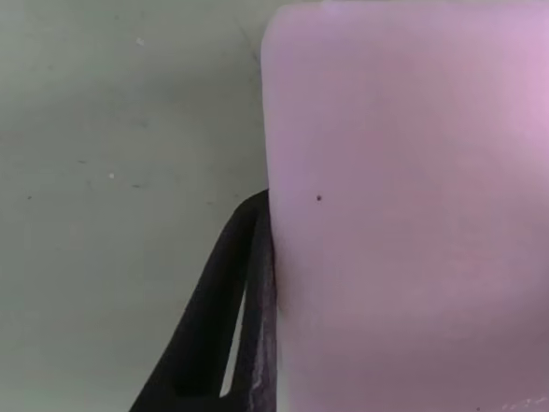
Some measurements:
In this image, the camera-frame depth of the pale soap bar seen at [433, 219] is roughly 4.3 in.
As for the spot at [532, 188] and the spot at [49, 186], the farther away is the spot at [49, 186].
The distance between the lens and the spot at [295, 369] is 4.8 in.
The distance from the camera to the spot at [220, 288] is 4.2 in.
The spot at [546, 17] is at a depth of 3.9 in.
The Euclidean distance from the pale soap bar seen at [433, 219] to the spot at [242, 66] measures 2.0 in.
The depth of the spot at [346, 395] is 4.7 in.
